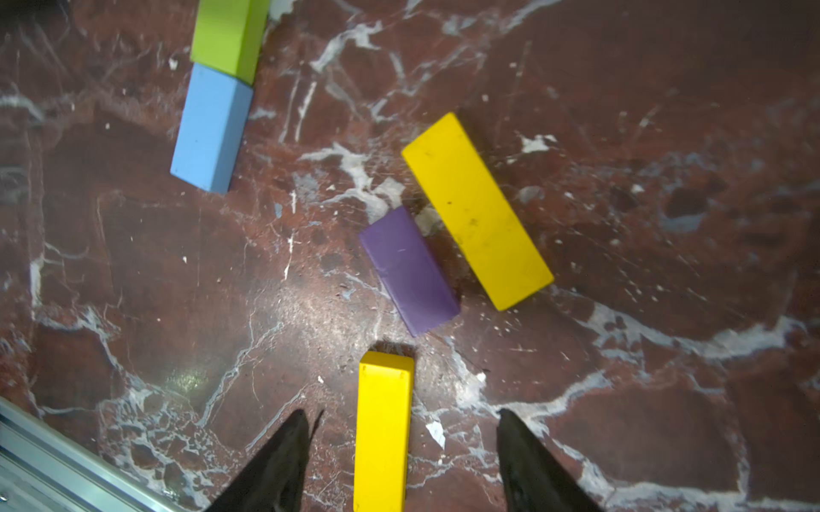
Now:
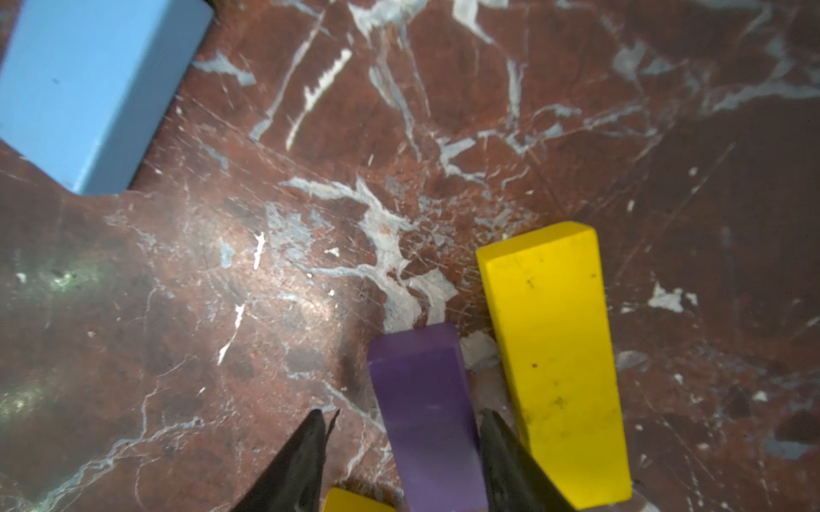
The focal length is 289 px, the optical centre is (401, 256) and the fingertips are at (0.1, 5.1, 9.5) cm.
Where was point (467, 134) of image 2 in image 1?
[381, 97]
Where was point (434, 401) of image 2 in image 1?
[401, 246]
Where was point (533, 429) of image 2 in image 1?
[465, 246]
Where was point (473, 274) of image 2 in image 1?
[409, 172]
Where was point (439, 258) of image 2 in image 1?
[388, 170]
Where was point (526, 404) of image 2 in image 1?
[454, 230]
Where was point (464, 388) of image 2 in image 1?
[415, 232]
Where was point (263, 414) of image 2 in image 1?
[316, 308]
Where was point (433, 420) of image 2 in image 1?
[405, 258]
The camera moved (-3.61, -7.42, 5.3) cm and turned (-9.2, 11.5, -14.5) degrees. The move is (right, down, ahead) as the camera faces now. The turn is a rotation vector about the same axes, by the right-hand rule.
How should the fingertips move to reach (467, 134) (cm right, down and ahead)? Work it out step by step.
Match in image 1: (381, 97)
Lens distortion: small, but non-square pixels can throw off triangulation
Estimated depth: about 8.6 cm
Right of the camera: about 2.0 cm
Down from the camera: about -3.4 cm
From the fingertips = (right, down, depth) - fingertips = (2.0, -3.4, 8.6) - (0.1, 5.1, 9.5) = (1.9, -8.5, -0.9) cm
If I closed now, would that point be between the fingertips? no
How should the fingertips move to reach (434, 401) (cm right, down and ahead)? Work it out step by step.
Match in image 1: (401, 246)
Lens distortion: small
With the camera's turn undone = (401, 246) rotated by (9.2, -11.5, 14.5) degrees = (351, 191)
Disparity in y = 191 - 401 = -210 px
Pixels from centre = 191 - 256 = -65 px
Depth = (focal length * move down - pixels from centre * move ahead) / disparity = (289 * (-7.42) - (-65) * 5.3) / (-210) = (-2144.38 - (-344.5)) / (-210) = -1799.88 / (-210) = 8.6 cm
Right of the camera: about 1.0 cm
Down from the camera: about 4.0 cm
From the fingertips = (right, down, depth) - fingertips = (1.0, 4.0, 8.6) - (0.1, 5.1, 9.5) = (0.9, -1.1, -0.9) cm
If I closed now, would that point be between the fingertips? maybe
